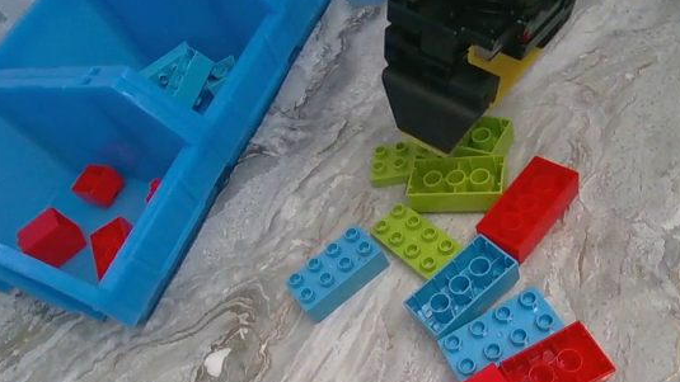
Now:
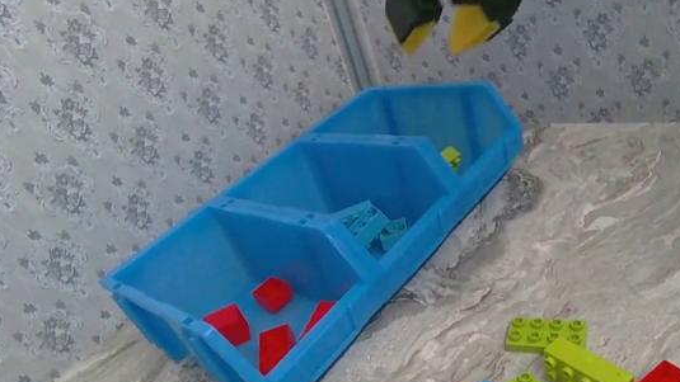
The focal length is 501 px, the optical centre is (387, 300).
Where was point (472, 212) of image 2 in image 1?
[312, 33]
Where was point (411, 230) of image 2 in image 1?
[236, 67]
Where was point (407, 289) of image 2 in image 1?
[254, 143]
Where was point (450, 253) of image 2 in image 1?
[295, 88]
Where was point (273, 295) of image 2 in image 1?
[96, 185]
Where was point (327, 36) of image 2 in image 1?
out of view
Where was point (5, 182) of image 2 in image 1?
out of view
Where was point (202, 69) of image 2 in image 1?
out of view
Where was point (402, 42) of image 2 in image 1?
out of view
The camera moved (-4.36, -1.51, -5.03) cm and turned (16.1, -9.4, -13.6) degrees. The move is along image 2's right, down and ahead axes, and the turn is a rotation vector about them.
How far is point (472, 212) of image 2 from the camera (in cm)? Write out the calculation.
Match in image 1: (312, 33)
Lens distortion: small
Corrected for the turn = (312, 33) rotated by (-16.1, 9.4, 13.6) degrees = (440, 194)
Parallax in x = 440 − 472 = -32 px
Pixels from centre = 440 − 387 = 53 px
Depth = (focal length × move right − pixels from centre × move ahead) / parallax = (501 × (-4.36) − 53 × (-5.03)) / (-32) = (-2184.36 − (-266.59)) / (-32) = -1917.77 / (-32) = 59.9 cm
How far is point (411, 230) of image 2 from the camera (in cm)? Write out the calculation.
Match in image 1: (236, 67)
Lens distortion: small
Corrected for the turn = (236, 67) rotated by (-16.1, 9.4, 13.6) degrees = (367, 209)
Parallax in x = 367 − 411 = -44 px
Pixels from centre = 367 − 387 = -20 px
Depth = (focal length × move right − pixels from centre × move ahead) / parallax = (501 × (-4.36) − (-20) × (-5.03)) / (-44) = (-2184.36 − 100.6) / (-44) = -2284.96 / (-44) = 51.9 cm
